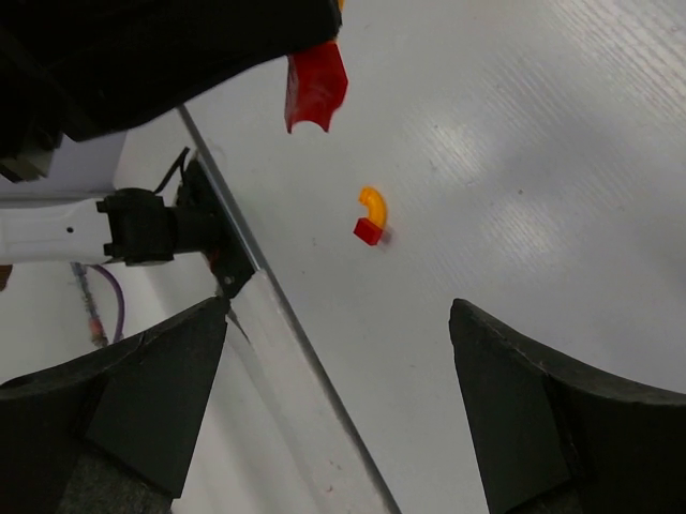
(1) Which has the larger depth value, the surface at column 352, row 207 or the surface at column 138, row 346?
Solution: surface at column 352, row 207
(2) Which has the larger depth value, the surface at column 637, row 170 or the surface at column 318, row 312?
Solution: surface at column 318, row 312
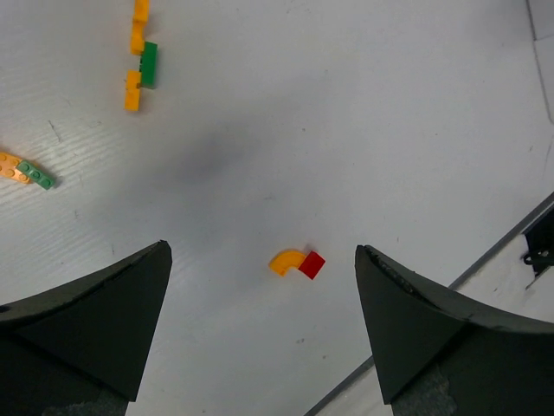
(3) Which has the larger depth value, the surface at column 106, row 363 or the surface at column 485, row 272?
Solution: surface at column 485, row 272
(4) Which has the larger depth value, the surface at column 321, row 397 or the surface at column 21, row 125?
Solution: surface at column 321, row 397
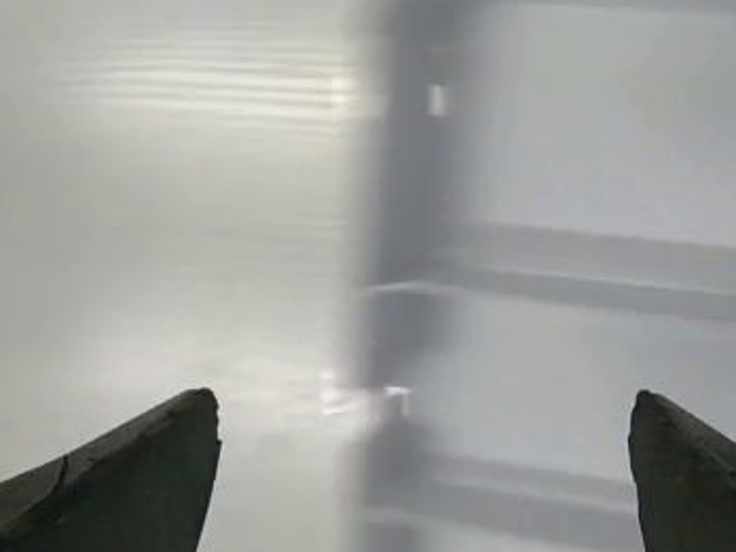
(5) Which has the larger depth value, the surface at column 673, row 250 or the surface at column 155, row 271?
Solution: surface at column 155, row 271
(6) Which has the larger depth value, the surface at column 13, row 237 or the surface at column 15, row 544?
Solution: surface at column 13, row 237
